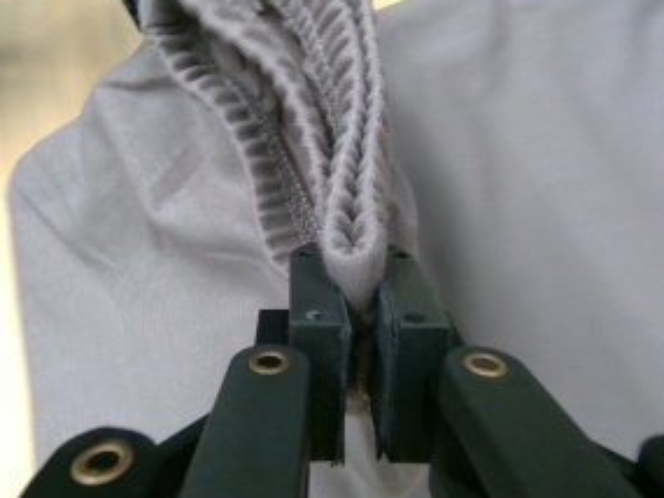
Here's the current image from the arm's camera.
Query: How far from the camera would you say the ribbed waistband seen at x=318, y=115 is?
Result: 4.6 inches
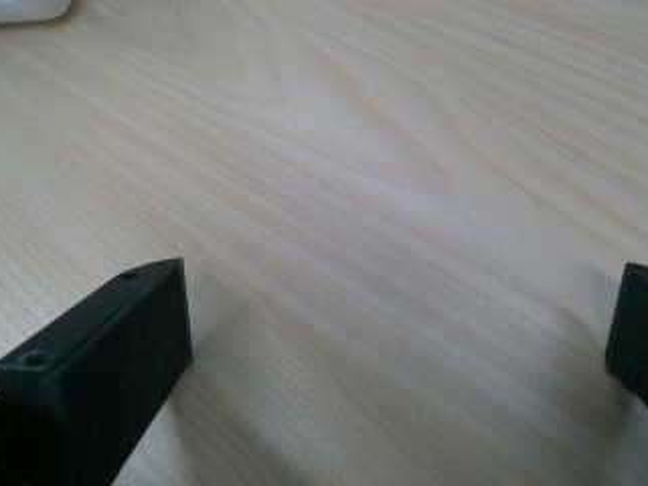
Query: How far from the camera would you say point x=252, y=327 is?
Result: 3.9 inches
